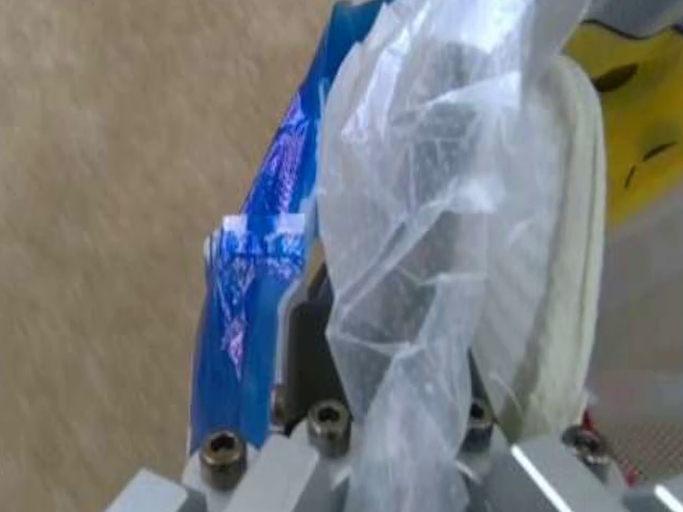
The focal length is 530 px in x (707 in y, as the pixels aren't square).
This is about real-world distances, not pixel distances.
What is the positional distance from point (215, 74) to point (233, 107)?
0.030m

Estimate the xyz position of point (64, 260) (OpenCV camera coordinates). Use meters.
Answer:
(-0.198, 0.002, 0.368)

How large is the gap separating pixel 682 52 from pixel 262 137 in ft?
1.068

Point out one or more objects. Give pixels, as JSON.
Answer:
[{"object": "crinkled plastic liner", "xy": [412, 260]}]

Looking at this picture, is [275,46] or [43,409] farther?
[275,46]

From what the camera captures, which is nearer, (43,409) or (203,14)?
(43,409)

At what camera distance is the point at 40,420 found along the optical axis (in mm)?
330

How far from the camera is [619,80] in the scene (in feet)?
0.577

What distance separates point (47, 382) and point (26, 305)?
1.75 inches

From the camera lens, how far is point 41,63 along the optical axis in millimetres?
417

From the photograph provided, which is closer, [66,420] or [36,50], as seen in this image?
[66,420]

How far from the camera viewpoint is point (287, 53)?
48.3cm

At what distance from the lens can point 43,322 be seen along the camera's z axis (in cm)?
35.1

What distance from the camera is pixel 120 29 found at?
0.446m

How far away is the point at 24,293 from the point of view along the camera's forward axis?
354 mm

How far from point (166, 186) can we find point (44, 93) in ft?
0.364

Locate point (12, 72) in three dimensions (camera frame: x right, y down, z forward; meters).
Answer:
(-0.258, -0.108, 0.408)

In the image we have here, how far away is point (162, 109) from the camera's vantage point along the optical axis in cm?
43.1
